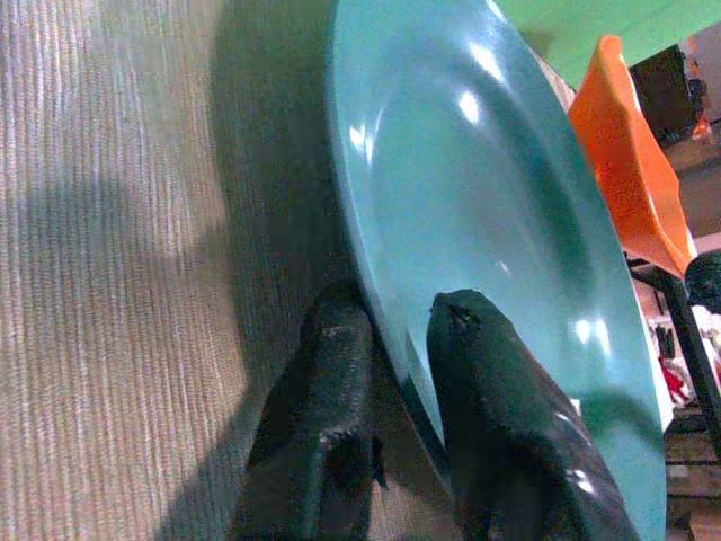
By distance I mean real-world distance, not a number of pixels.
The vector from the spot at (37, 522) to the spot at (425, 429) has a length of 6.0 cm.
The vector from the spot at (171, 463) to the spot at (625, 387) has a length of 19.3 cm.
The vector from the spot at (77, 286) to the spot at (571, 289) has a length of 20.4 cm.
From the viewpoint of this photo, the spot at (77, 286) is 7.8 cm away.
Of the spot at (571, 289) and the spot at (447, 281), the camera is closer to the spot at (447, 281).
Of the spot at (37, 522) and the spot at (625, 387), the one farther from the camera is the spot at (625, 387).
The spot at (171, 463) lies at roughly 8.0 cm from the camera.
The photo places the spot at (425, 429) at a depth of 7.6 cm.
